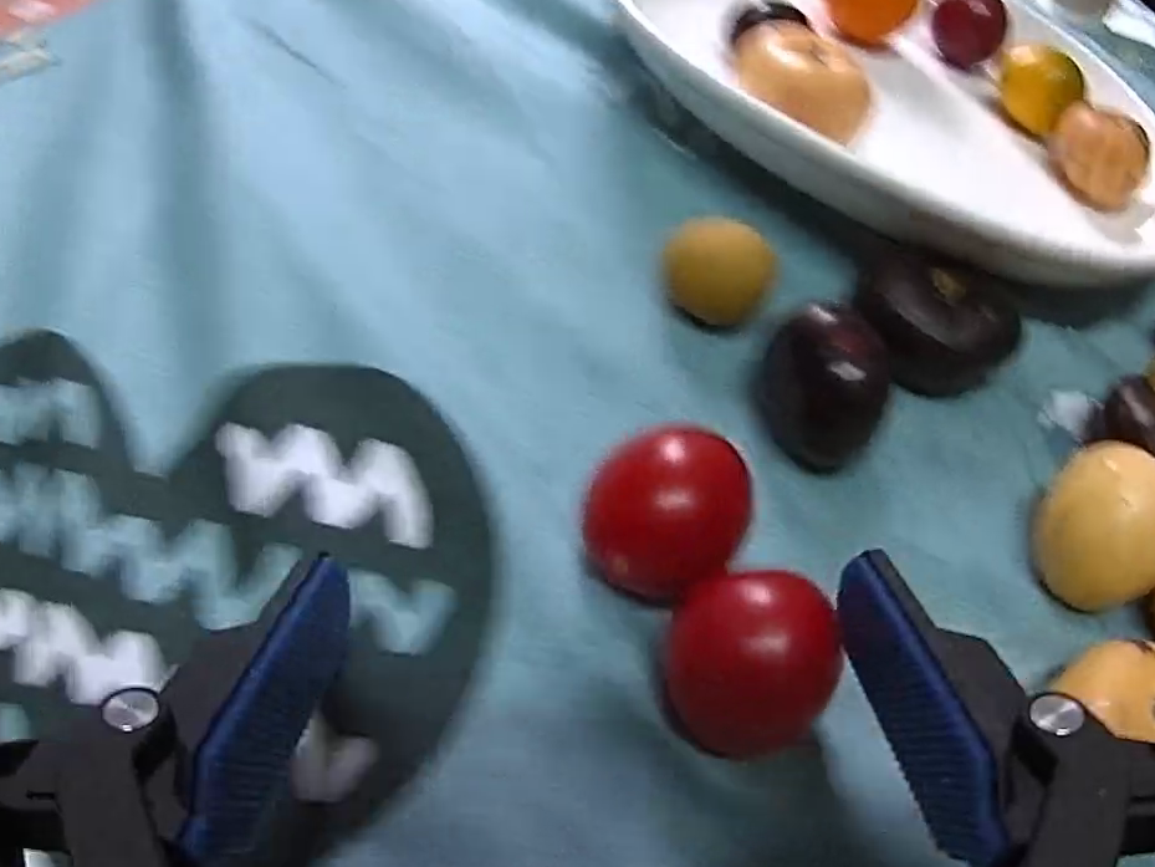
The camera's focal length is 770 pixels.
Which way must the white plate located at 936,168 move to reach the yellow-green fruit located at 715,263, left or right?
left
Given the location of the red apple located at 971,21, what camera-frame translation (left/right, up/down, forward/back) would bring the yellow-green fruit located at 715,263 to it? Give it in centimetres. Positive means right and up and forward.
14.1, 12.7, 10.8
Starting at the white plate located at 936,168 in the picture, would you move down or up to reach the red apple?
up
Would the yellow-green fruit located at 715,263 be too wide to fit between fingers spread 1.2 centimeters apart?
Yes.
